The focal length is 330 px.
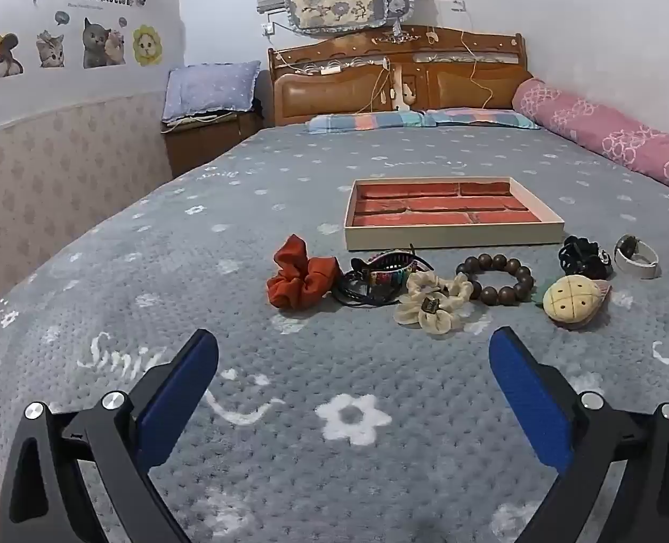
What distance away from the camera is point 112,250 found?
527 millimetres

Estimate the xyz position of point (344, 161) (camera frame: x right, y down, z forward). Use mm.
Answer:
(30, -338, 974)

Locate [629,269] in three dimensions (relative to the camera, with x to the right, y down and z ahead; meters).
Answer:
(0.391, 0.010, 0.307)

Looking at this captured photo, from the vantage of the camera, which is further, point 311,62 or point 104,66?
point 311,62

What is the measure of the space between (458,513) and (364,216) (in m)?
0.48

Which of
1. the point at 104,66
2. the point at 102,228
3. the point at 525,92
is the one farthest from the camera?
the point at 525,92

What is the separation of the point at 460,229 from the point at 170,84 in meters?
2.29

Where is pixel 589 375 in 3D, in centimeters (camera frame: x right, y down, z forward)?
(21.2, 9.5, 20.7)

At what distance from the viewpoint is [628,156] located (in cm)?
72.9

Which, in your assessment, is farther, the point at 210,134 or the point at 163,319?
the point at 210,134

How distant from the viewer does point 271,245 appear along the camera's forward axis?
1.624 feet

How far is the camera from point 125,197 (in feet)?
5.28

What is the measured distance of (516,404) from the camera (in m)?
0.09

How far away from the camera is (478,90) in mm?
1717

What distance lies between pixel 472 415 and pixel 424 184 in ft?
1.67

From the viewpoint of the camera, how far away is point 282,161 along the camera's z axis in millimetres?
1053

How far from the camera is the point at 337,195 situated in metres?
0.68

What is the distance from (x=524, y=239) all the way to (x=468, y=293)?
0.19 metres

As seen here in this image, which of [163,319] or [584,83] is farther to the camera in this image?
[584,83]

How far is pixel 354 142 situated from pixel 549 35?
147.6 cm

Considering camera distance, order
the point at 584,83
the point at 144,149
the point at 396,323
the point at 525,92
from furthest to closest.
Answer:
the point at 144,149
the point at 525,92
the point at 584,83
the point at 396,323

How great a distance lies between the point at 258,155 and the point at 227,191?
46.2 cm

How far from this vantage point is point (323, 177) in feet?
2.74
